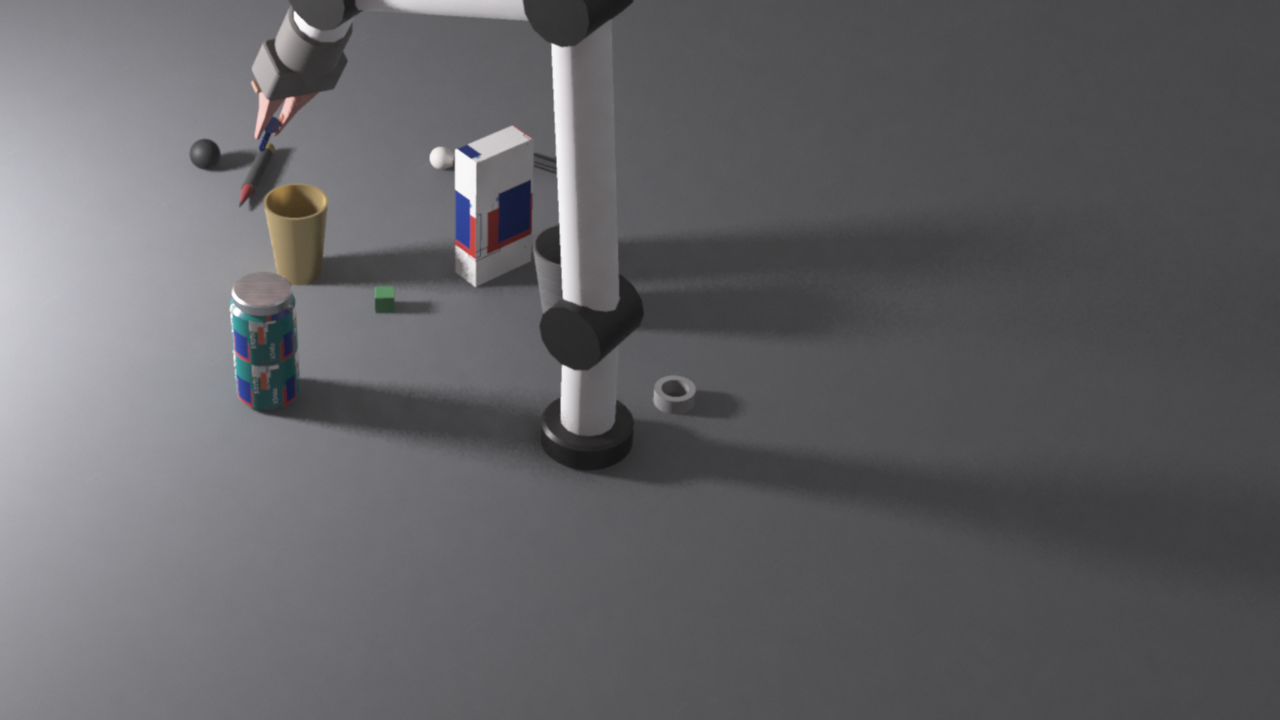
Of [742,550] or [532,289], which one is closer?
[742,550]

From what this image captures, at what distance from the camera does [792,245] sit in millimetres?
3044

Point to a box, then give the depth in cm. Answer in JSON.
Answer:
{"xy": [494, 205], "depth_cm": 289.1}

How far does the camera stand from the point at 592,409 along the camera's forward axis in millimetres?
2651

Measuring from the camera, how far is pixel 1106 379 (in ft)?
9.370

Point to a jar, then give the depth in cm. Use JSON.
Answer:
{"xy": [265, 341], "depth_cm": 266.8}

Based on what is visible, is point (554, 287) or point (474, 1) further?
point (554, 287)

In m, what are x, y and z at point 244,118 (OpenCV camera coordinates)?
(-0.530, -0.323, 3.218)

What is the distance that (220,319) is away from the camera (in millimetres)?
2868

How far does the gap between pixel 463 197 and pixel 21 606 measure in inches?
29.20

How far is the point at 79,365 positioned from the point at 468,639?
63.9cm

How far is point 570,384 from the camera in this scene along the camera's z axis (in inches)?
103.89

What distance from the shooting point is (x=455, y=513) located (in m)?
2.614

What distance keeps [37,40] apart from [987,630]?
163.9cm

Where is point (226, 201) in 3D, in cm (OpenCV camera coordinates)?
(-52.7, -20.2, 306.3)

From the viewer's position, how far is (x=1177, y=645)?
2505mm

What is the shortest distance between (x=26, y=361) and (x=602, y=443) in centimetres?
68.7

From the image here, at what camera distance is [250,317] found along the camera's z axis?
265.3 cm

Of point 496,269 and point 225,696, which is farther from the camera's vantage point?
point 496,269
